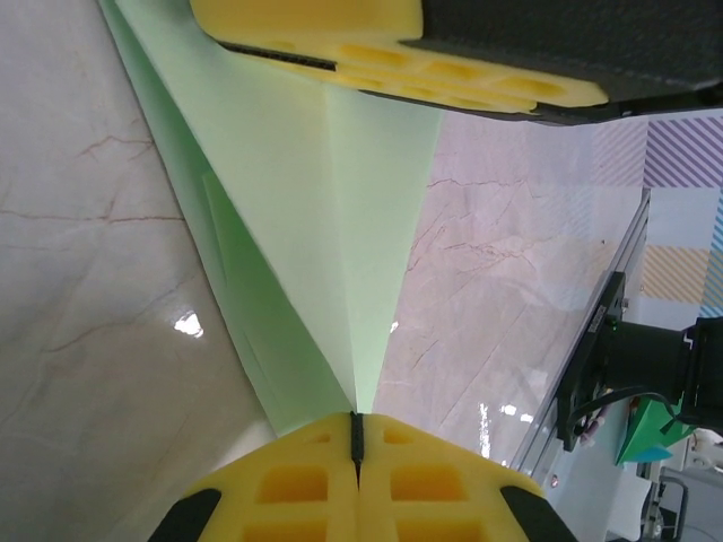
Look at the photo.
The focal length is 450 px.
Please compare the point at x=702, y=263 and the point at x=72, y=411 and say which is nearer to the camera.
Options: the point at x=72, y=411 | the point at x=702, y=263
Answer: the point at x=72, y=411
how much further is the point at x=558, y=448 than the point at x=311, y=274 from the cam
Options: 90 millimetres | 151 millimetres | 254 millimetres | 426 millimetres
Answer: 254 millimetres
Give me the depth of the point at x=183, y=330.
Options: 43 millimetres | 83 millimetres | 160 millimetres | 309 millimetres
Answer: 83 millimetres
How far apart are the point at x=388, y=95 and the point at x=558, y=448 in real space, point to point?
Options: 349 millimetres | 231 millimetres
Answer: 349 millimetres
So how far away from us is the point at x=388, y=95 in this picture?
Options: 102 millimetres | 56 millimetres
Answer: 102 millimetres
Give me the range from the camera to the point at x=252, y=337.
Options: 95 millimetres | 57 millimetres
Answer: 95 millimetres
what is distance between the point at x=252, y=337 and the point at x=72, y=411
Options: 71 millimetres | 35 millimetres
Answer: 35 millimetres
